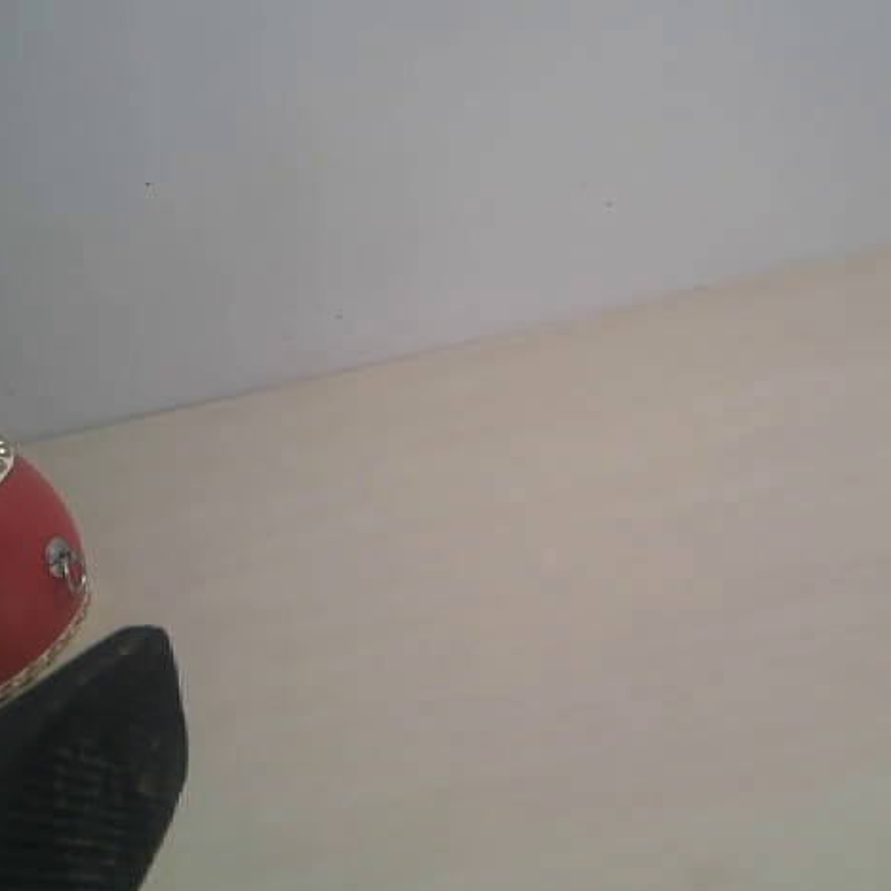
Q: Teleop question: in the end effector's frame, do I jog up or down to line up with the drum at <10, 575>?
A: To aim directly at the drum at <10, 575>, the end effector must shift, in its own frame, down.
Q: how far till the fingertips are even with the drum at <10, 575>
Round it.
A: The drum at <10, 575> lies ahead of the gripper tips, along the gripper axis, by 29 cm.
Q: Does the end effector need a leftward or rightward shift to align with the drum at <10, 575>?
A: Measured against the claw, the drum at <10, 575> lies left.
